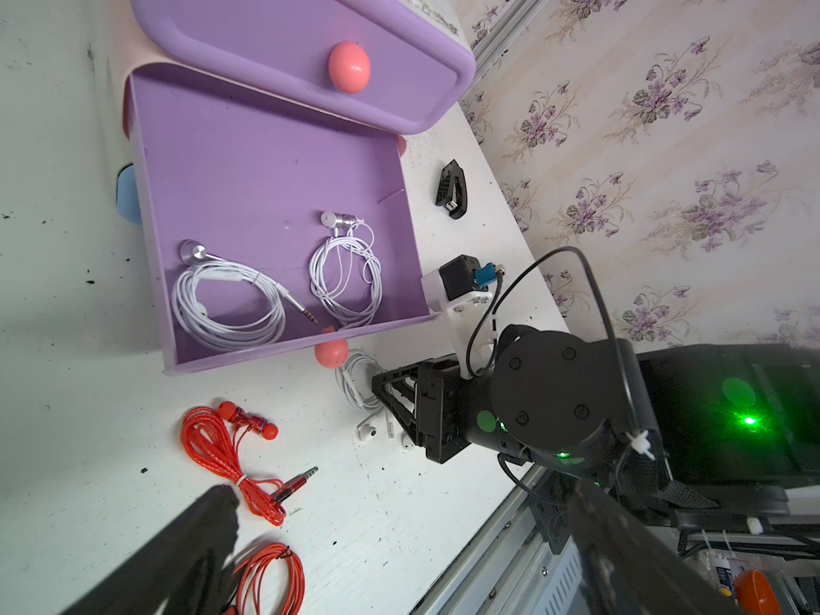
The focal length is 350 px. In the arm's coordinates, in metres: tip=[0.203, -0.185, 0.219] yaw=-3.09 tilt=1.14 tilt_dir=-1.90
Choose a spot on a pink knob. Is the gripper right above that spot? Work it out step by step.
Pink knob: pixel (347, 58)
Where the gripper would land: (213, 515)
Gap right in the image ≈ -0.030 m (as if seen from straight overhead; perspective puts the point's pixel right of the landing spot)
Gap up in the image ≈ 0.200 m
Image right, in the arm's axes = (cos(yaw), sin(yaw)) = (cos(-3.09), sin(-3.09)) = (-0.999, -0.052)
Image up, in the arm's axes = (-sin(yaw), cos(yaw)) = (0.052, -0.999)
Move = gap right · image right + gap up · image up = -0.030 · (-0.999, -0.052) + 0.200 · (0.052, -0.999) = (0.040, -0.198) m
New position = tip + move = (0.203, -0.185) + (0.040, -0.198) = (0.243, -0.383) m
Distance to move = √(0.040² + (-0.198)²) = 0.202 m
Lined up (within 0.02 m)? 0.202 ≥ 0.02, so no
